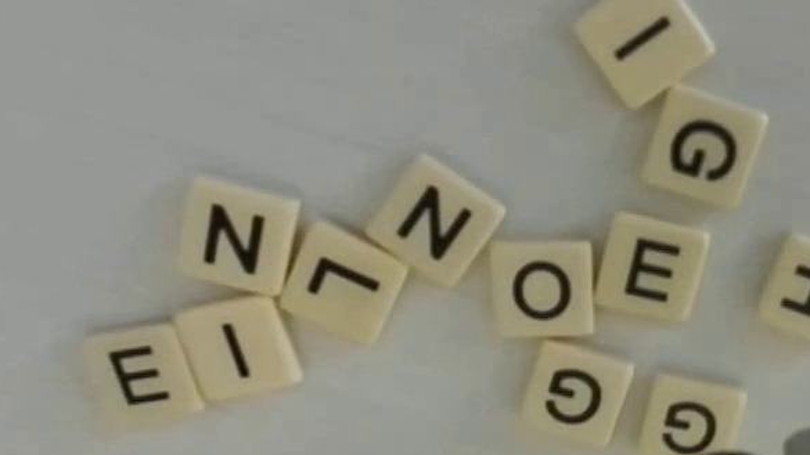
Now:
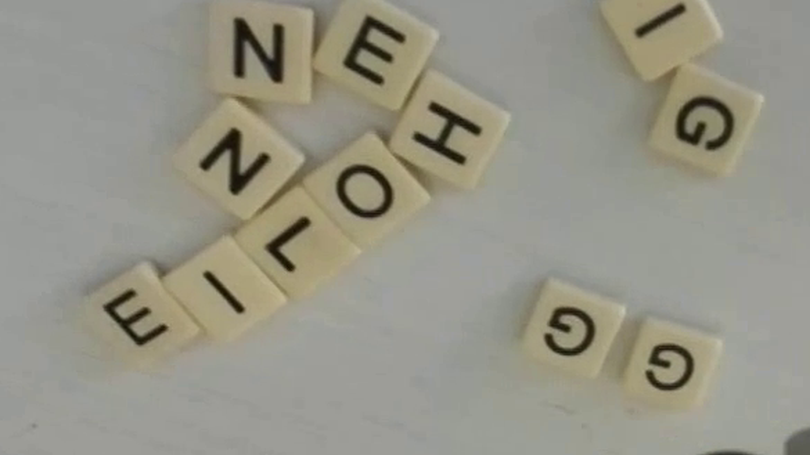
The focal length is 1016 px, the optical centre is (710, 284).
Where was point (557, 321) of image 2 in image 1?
[558, 386]
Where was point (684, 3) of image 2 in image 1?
[668, 16]
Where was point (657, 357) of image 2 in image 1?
[673, 418]
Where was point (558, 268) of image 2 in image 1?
[554, 329]
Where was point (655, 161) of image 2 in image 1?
[651, 198]
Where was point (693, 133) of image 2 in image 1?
[690, 163]
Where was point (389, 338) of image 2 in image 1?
[375, 416]
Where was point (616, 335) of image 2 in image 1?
[625, 397]
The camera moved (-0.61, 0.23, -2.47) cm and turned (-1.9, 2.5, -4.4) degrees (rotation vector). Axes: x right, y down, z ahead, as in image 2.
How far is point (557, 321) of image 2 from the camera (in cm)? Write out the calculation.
In image 1: (558, 386)
Lens distortion: small
With the camera's turn undone = (558, 386) rotated by (1.9, -2.5, 4.4) degrees = (507, 339)
Parallax in x = 507 − 557 = -50 px
Pixels from centre = 507 − 710 = -203 px
Depth = (focal length × move right − pixels from centre × move ahead) ÷ parallax = (1016 × (-0.61) − (-203) × (-2.47)) ÷ (-50) = (-619.76 − 501.41) ÷ (-50) = -1121.17 ÷ (-50) = 22.4 cm
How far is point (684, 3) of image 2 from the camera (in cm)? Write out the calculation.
In image 1: (668, 16)
Lens distortion: small
With the camera's turn undone = (668, 16) rotated by (1.9, -2.5, 4.4) degrees = (645, -25)
Parallax in x = 645 − 684 = -39 px
Pixels from centre = 645 − 710 = -65 px
Depth = (focal length × move right − pixels from centre × move ahead) ÷ parallax = (1016 × (-0.61) − (-65) × (-2.47)) ÷ (-39) = (-619.76 − 160.55) ÷ (-39) = -780.31 ÷ (-39) = 20.0 cm
